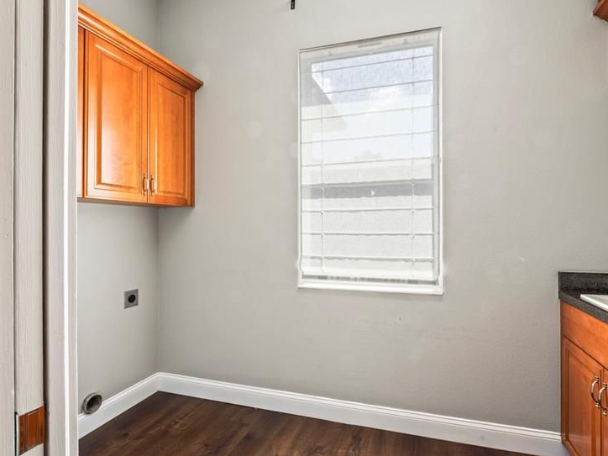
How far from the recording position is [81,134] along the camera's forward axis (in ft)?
6.02

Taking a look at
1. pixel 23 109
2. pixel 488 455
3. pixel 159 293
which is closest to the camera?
pixel 23 109

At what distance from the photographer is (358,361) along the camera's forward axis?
225 cm

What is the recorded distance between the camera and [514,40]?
6.38ft

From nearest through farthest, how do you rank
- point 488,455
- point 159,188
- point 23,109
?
point 23,109, point 488,455, point 159,188

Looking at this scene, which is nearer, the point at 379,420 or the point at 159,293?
the point at 379,420

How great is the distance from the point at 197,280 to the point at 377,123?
5.28 ft

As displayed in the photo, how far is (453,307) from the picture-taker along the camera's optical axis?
6.77 feet

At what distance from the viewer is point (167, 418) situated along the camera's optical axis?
2.34 metres

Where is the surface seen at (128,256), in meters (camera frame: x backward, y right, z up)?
(-2.50, -1.15, -0.19)

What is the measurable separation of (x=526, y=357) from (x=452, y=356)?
37 centimetres

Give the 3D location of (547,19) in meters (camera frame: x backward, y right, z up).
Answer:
(-1.89, 1.28, 1.09)

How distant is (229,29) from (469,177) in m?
1.85

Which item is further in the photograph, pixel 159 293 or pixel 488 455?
pixel 159 293

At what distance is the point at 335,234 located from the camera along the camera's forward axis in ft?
7.69

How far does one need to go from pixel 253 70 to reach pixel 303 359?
1.91 meters

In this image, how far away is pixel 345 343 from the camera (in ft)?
7.51

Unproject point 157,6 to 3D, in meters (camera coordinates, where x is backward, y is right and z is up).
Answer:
(-2.77, -1.06, 1.62)

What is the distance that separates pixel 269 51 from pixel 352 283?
159 centimetres

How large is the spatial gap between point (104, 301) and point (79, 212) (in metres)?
0.56

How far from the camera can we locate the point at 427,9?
82.7 inches

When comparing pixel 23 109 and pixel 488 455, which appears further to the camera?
pixel 488 455

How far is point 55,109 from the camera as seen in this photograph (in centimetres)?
58
